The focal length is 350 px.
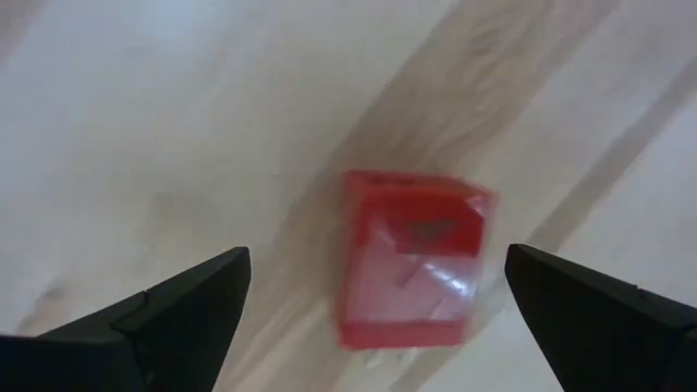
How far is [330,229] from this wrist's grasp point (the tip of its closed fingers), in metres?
0.030

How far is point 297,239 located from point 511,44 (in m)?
0.106

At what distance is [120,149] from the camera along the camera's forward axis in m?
0.109

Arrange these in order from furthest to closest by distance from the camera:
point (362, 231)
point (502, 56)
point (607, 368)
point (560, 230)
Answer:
point (560, 230) → point (502, 56) → point (362, 231) → point (607, 368)

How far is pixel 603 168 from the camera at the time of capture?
0.154 m

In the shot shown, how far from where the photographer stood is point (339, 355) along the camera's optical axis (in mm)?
150

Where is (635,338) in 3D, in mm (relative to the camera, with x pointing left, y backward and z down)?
(-52, -64, 26)

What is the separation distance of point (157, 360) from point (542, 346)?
0.089 metres

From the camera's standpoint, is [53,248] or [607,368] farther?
[53,248]

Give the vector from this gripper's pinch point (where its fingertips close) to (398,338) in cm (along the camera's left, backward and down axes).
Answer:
(-0.6, -0.7, 2.7)

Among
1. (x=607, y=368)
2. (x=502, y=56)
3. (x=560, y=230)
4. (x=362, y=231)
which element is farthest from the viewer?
(x=560, y=230)

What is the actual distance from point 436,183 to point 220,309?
0.251 feet

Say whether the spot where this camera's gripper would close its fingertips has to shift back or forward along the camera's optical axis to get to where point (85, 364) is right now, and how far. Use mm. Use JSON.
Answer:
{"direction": "back", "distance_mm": 61}

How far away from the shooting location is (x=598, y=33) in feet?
0.442

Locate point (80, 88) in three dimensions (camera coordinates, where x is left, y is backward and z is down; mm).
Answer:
(79, -102, -32)

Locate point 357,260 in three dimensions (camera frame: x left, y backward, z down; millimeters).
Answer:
(-2, -107, 19)

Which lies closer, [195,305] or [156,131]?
[195,305]

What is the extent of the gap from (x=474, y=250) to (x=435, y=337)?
33 mm

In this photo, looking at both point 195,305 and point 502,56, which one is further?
point 502,56

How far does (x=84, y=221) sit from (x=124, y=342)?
7.7 centimetres

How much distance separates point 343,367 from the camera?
0.153 m

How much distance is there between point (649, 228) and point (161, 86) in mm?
219

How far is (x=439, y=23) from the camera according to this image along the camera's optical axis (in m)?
0.120

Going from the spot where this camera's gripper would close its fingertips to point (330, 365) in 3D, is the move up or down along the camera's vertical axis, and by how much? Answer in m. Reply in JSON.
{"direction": "down", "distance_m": 0.052}

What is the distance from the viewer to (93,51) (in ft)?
0.328

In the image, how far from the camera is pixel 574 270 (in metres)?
0.085

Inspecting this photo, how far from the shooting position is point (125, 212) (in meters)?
0.114
